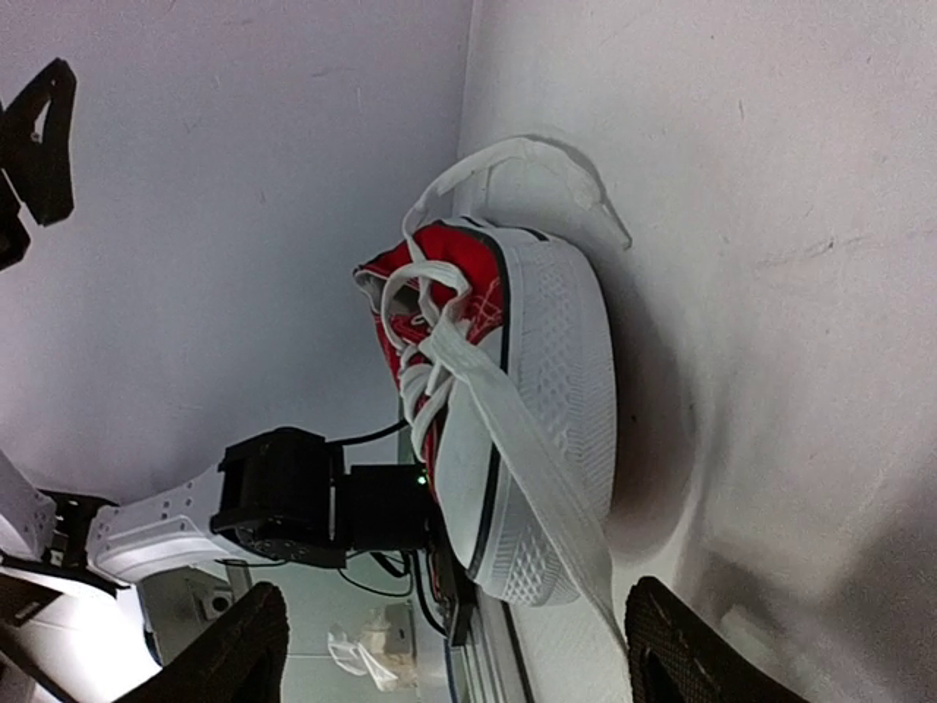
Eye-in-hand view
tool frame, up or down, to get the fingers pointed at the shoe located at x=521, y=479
Up.
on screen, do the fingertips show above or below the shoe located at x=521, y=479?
Below.
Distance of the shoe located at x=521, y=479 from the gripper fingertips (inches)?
1.1 inches.
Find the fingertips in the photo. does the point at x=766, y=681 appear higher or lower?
Lower.
